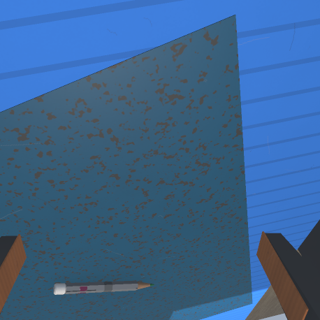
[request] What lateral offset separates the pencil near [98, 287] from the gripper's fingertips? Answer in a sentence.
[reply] Measured left/right from the fingertips, the pencil near [98, 287] sits 3.8 centimeters left.
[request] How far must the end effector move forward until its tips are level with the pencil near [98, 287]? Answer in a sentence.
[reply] The approach-axis offset between the TCP and the pencil near [98, 287] is 6.9 centimeters.
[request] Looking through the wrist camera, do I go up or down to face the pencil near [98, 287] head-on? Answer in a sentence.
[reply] To point right at the pencil near [98, 287], the image-frame shift for the gripper is down.
